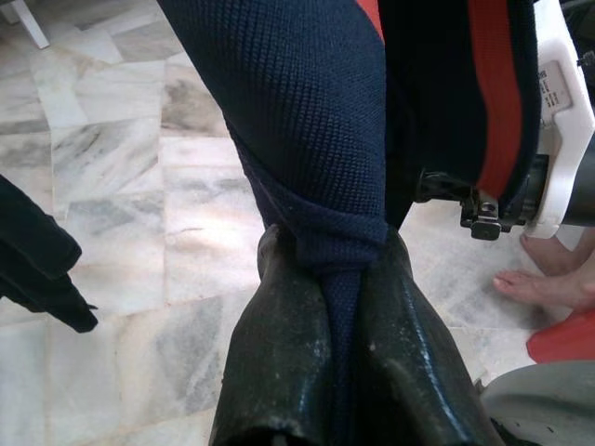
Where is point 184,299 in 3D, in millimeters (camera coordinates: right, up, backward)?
(-263, -173, -873)

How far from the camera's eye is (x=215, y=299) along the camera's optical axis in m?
0.874

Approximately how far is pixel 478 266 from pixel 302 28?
1006 mm

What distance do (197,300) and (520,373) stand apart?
2.191 feet

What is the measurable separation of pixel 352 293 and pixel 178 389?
0.822 meters

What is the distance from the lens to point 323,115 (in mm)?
60

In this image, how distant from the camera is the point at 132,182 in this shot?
104.6 cm

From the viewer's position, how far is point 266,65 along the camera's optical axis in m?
0.059

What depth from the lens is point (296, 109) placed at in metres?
0.062

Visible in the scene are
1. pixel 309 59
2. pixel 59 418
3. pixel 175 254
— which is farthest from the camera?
pixel 175 254

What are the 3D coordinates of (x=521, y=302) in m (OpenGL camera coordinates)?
(0.543, -0.185, -0.899)

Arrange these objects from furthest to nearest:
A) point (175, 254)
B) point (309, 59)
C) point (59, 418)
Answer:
point (175, 254)
point (59, 418)
point (309, 59)

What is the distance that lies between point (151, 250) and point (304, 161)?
0.953 m

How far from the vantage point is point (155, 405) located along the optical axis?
2.481 feet

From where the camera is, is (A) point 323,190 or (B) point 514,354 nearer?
(A) point 323,190

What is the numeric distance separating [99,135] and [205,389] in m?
0.829

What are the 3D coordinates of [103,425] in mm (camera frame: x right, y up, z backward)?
(-384, -396, -739)

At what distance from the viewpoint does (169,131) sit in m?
1.145

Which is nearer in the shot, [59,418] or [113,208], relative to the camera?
[59,418]

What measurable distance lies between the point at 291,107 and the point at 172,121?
1213mm

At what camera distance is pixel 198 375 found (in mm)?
787

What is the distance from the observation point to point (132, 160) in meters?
1.088

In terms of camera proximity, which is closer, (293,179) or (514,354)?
(293,179)
